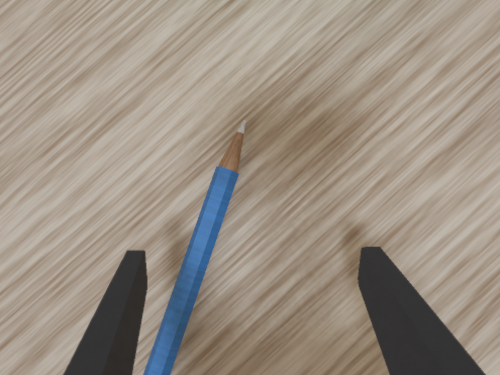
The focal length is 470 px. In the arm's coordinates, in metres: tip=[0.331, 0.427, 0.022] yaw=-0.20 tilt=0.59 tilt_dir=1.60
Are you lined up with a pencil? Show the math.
Pencil: at (194, 266)
Going straight down, the gripper lands at: (263, 258)
Gap right in the image ≈ -0.027 m
Gap up in the image ≈ -0.002 m
Image right, in the arm's axes = (cos(yaw), sin(yaw)) = (cos(-0.20), sin(-0.20)) = (0.980, -0.199)
Image up, in the arm's axes = (-sin(yaw), cos(yaw)) = (0.199, 0.980)
Move = gap right · image right + gap up · image up = -0.027 · (0.980, -0.199) + (-0.002) · (0.199, 0.980) = (-0.027, 0.003) m
Target = tip + move = (0.331, 0.427) + (-0.027, 0.003) = (0.304, 0.430) m
Distance to move = √((-0.027)² + 0.003²) = 0.027 m
Lined up (within 0.02 m)? 0.027 ≥ 0.02, so no
